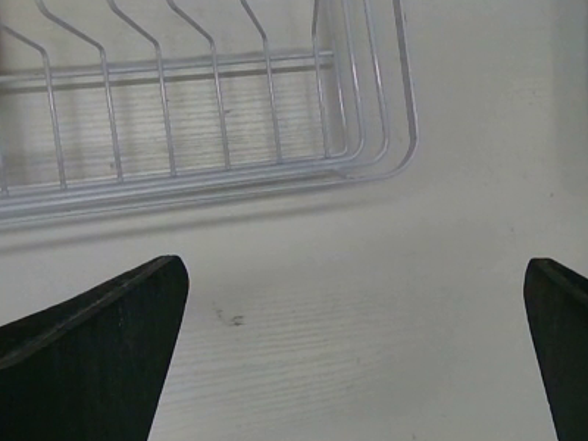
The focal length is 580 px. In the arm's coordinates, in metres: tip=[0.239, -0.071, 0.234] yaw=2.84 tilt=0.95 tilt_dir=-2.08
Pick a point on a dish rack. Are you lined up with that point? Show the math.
Dish rack: pixel (178, 62)
Going straight down, the gripper lands at: (273, 240)
Gap right in the image ≈ -0.058 m
Gap up in the image ≈ 0.110 m
Image right, in the arm's axes = (cos(yaw), sin(yaw)) = (cos(2.84), sin(2.84)) = (-0.955, 0.297)
Image up, in the arm's axes = (-sin(yaw), cos(yaw)) = (-0.297, -0.955)
Move = gap right × image right + gap up × image up = -0.058 × (-0.955, 0.297) + 0.110 × (-0.297, -0.955) = (0.023, -0.122) m
Goal = tip + move = (0.239, -0.071) + (0.023, -0.122) = (0.262, -0.193) m
Distance to move = √(0.023² + (-0.122)²) = 0.124 m
Lined up (within 0.02 m)? 0.124 ≥ 0.02, so no
